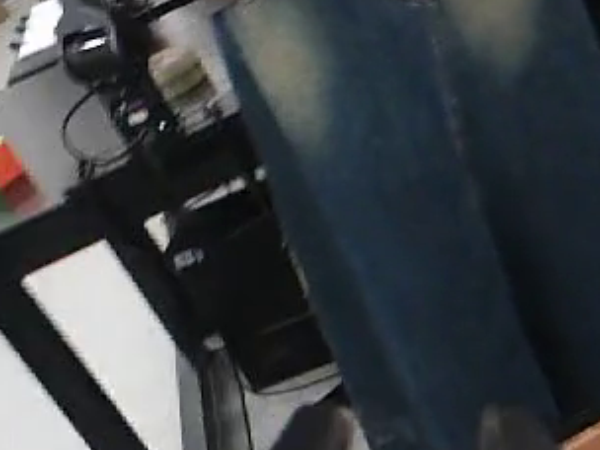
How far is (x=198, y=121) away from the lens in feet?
4.054

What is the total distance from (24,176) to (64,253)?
0.178 meters

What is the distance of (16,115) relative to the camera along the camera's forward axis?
1.687m

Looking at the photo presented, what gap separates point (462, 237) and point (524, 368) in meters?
0.198

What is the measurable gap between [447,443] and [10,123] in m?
0.929

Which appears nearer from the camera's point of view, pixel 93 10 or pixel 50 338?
pixel 93 10

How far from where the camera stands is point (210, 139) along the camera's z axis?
4.001 feet

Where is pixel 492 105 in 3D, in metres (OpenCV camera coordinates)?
(0.202, -0.126, 1.010)

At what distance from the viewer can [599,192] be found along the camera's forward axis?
107.0 cm

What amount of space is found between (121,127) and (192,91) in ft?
0.417

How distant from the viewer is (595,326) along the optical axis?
1.148 m

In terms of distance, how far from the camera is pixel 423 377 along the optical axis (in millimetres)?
1111

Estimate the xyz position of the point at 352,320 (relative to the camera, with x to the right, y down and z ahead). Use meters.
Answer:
(0.063, 0.116, 1.177)

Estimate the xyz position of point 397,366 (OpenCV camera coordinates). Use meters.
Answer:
(0.113, 0.163, 1.119)

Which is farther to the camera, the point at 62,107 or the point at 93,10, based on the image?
the point at 62,107

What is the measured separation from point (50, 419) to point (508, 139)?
1.555m

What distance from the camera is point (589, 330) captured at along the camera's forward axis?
45.28 inches

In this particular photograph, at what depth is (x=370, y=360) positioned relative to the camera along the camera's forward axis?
1.205 metres

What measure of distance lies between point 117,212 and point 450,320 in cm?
43.9

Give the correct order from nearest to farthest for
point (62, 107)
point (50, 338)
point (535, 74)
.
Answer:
point (535, 74) < point (50, 338) < point (62, 107)

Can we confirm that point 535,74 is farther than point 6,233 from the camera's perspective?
No

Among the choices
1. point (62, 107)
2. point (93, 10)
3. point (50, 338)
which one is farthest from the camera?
point (62, 107)

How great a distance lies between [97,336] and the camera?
246.3 centimetres
